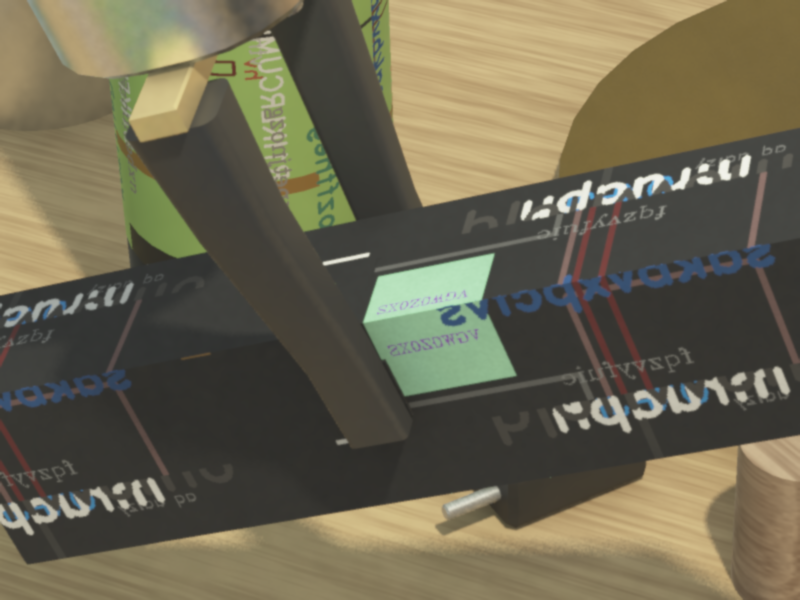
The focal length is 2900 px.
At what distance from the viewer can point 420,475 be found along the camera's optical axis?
1.996ft

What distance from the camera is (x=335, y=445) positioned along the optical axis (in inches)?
23.93

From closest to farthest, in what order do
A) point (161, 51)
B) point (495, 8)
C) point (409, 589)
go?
point (161, 51) < point (409, 589) < point (495, 8)

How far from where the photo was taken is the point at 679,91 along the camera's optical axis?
89.8cm

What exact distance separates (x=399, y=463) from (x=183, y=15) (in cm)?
12.5

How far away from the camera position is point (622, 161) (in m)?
0.869

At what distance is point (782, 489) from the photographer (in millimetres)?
711

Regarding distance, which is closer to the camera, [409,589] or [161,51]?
[161,51]

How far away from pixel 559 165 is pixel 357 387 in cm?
28.8

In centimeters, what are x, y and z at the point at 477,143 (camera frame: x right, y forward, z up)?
(2.4, 90.6, 4.9)

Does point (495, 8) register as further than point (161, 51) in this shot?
Yes

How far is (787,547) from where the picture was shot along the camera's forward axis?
2.370 ft

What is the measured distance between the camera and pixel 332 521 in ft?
2.531

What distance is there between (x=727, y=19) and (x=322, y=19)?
0.349m

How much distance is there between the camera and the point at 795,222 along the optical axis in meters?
0.555

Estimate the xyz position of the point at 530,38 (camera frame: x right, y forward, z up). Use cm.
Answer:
(4.3, 95.2, 8.6)

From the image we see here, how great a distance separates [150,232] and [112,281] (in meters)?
0.149

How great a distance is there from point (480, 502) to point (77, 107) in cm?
23.0

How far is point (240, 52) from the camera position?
0.734 metres

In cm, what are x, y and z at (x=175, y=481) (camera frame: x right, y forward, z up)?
(-4.8, 62.4, -3.9)

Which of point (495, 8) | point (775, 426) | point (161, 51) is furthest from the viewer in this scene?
point (495, 8)

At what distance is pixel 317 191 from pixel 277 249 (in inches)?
8.56

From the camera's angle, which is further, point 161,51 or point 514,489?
point 514,489
